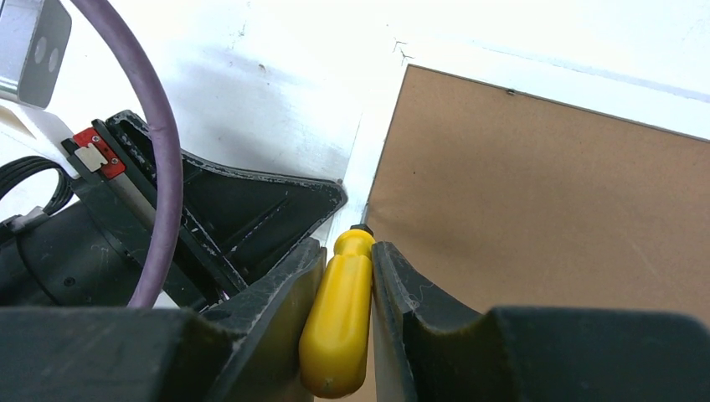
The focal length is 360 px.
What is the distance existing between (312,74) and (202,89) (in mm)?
80

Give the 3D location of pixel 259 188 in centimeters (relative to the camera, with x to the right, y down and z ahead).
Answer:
(-4.7, -0.6, 18.3)

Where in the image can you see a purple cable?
[159, 168]

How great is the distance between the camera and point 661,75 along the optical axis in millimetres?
197

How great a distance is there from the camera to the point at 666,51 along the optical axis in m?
0.20

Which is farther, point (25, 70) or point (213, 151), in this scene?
point (213, 151)

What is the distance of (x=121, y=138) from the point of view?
0.473 feet

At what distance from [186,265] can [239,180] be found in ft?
0.15

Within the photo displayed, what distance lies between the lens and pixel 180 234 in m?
0.16

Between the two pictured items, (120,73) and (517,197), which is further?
(120,73)

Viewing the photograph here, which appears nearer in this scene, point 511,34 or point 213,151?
point 511,34

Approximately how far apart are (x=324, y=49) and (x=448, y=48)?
0.08m

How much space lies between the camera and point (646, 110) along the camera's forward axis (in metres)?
0.19

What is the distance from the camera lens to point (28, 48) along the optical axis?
0.416ft

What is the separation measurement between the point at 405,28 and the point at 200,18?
0.14 meters

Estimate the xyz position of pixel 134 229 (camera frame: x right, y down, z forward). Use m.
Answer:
(-0.085, 0.011, 0.141)

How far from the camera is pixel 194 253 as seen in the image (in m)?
0.16

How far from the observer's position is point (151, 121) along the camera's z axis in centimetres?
10.4

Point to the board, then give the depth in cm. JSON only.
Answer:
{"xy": [545, 193], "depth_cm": 20.3}

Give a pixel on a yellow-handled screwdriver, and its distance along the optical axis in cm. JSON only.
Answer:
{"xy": [339, 317], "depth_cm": 9.7}
